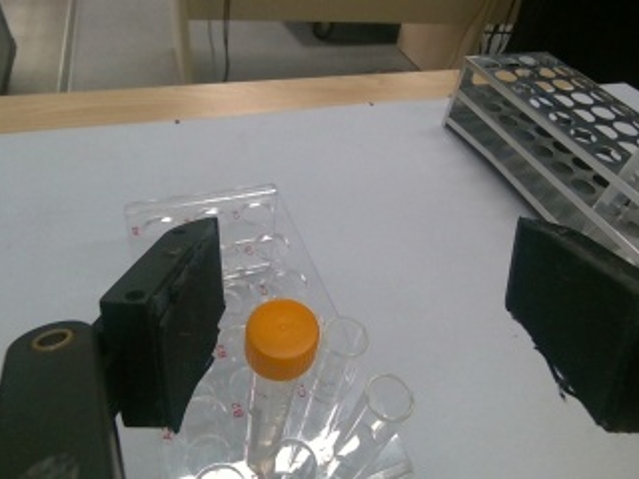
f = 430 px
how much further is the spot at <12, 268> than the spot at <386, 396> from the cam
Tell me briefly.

Roughly 0.136m.

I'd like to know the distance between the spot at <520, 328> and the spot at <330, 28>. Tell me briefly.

Estimated: 2.283m.

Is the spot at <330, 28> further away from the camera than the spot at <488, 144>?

yep

